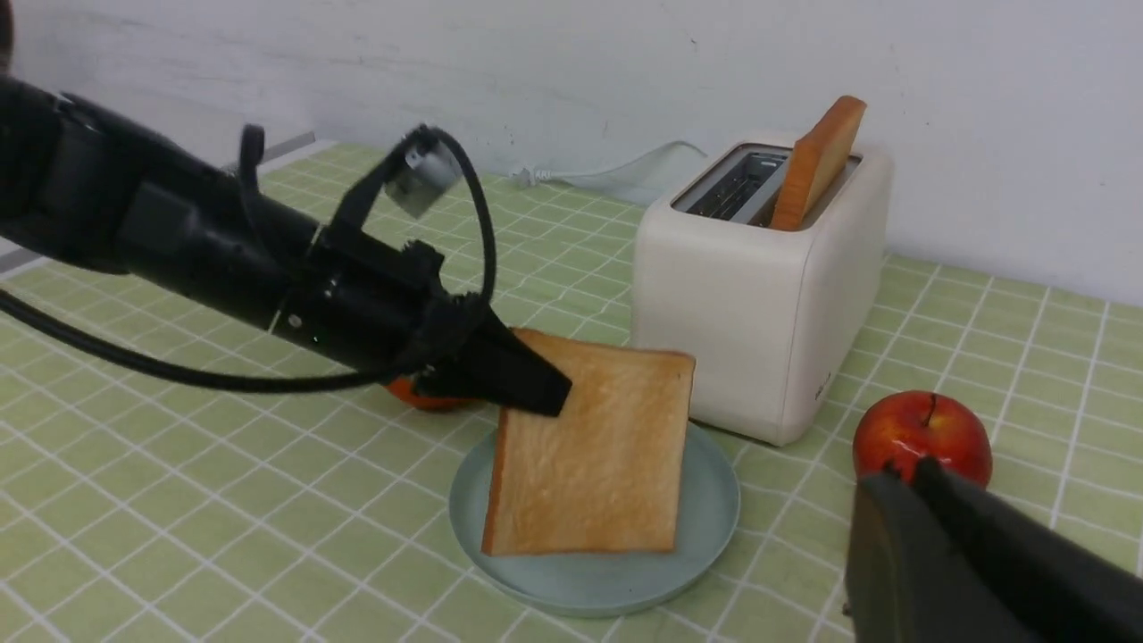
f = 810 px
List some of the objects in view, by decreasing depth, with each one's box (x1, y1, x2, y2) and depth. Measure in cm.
1. white toaster: [630, 133, 894, 446], 50.5 cm
2. red apple: [853, 390, 992, 488], 49.1 cm
3. light blue plate: [448, 423, 740, 618], 47.9 cm

